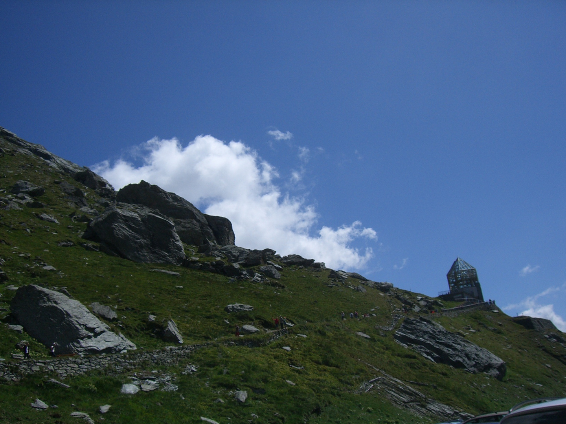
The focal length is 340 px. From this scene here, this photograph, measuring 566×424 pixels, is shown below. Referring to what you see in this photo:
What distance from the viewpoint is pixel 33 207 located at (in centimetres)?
6125

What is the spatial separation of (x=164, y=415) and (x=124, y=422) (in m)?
2.15

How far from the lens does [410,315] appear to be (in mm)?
64188

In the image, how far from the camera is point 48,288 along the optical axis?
109ft

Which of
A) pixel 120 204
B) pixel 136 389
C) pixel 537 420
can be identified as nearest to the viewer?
pixel 537 420

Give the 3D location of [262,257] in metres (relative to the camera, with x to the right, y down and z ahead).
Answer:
(-4.47, 10.03, 75.12)

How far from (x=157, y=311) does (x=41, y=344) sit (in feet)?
43.3

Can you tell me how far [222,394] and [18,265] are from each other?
95.7 feet

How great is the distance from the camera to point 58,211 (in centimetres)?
6456

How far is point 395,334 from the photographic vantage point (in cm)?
4947

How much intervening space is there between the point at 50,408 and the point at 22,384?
2.53 metres

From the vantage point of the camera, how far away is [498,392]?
132 feet

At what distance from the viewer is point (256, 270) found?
65.9 m

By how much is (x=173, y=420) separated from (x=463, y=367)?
4129 centimetres

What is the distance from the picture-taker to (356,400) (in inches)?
1050

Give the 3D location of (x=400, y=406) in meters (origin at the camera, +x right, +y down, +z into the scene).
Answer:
(9.97, 16.49, 28.80)

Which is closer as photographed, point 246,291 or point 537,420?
point 537,420

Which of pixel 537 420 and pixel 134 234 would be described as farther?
pixel 134 234

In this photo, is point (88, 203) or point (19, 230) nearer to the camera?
point (19, 230)

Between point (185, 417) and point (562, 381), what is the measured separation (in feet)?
196

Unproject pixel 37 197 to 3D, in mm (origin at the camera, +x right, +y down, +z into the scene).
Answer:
(-48838, -2928, 67562)

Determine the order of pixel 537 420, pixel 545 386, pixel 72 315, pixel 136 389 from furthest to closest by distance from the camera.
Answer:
1. pixel 545 386
2. pixel 72 315
3. pixel 136 389
4. pixel 537 420

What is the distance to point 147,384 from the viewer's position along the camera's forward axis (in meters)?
20.9
